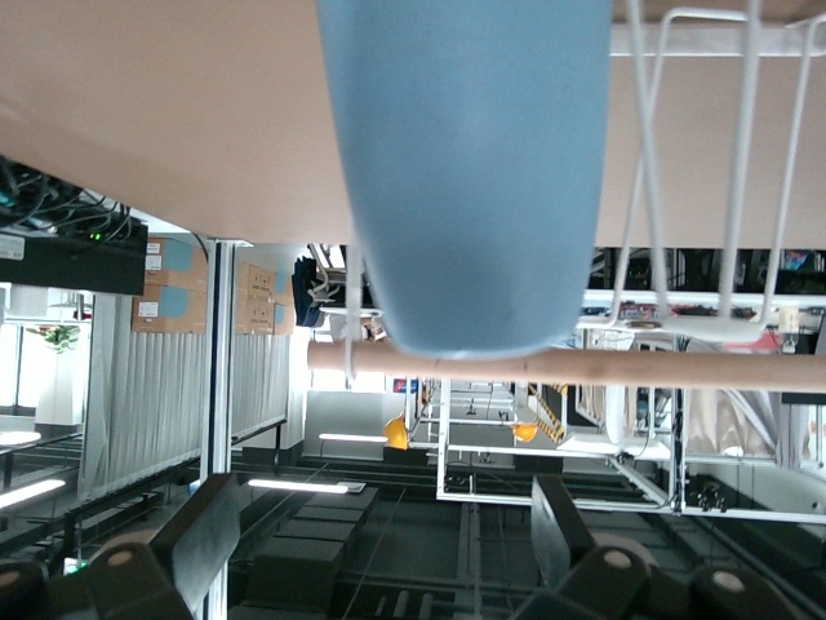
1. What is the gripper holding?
Nothing, its jaws are empty
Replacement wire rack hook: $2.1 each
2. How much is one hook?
One hook costs $2.1.
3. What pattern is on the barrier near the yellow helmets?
Yellow and black diagonal stripes
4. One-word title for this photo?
Workshop
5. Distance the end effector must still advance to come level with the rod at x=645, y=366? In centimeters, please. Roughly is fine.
~2 centimeters
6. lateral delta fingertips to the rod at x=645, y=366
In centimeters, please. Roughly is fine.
right: 9 centimeters
